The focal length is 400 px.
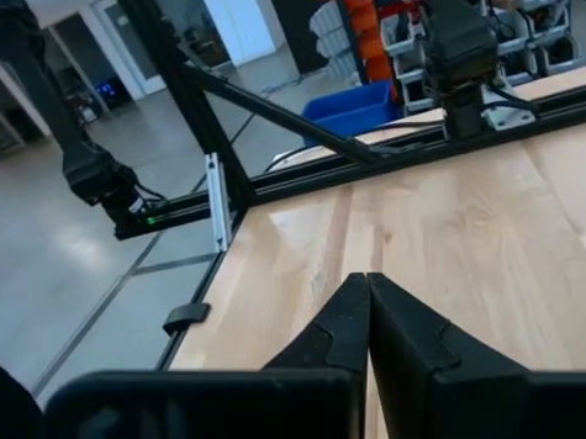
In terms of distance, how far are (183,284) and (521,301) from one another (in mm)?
2041

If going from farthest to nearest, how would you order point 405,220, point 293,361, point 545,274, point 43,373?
point 43,373 > point 405,220 > point 545,274 > point 293,361

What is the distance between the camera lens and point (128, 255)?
2755 millimetres

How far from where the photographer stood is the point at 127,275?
99.43 inches

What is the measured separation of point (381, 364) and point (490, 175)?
18.03 inches

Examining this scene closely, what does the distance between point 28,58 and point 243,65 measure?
194.75 inches

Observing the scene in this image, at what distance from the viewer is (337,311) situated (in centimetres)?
7.9

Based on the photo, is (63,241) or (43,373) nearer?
(43,373)

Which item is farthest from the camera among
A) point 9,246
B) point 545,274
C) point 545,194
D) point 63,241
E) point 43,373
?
point 9,246

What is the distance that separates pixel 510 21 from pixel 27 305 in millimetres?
3303

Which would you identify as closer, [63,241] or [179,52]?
[179,52]

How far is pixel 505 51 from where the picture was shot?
1.835 meters

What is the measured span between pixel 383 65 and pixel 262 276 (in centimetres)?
220.6

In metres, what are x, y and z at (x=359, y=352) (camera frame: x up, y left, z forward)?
(-0.021, -0.011, 0.062)

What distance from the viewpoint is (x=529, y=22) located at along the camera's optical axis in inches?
69.79

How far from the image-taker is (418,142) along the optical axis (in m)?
0.594

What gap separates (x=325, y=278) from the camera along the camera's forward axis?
1.464 feet

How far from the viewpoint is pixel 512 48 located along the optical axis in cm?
182.1

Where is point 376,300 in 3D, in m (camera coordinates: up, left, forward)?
(-0.018, -0.018, 0.085)

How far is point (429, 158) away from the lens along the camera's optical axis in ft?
1.814

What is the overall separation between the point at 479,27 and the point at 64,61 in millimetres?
5851

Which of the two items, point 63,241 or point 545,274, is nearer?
point 545,274

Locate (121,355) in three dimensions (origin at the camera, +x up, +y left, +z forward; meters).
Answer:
(-0.628, 0.784, 1.888)
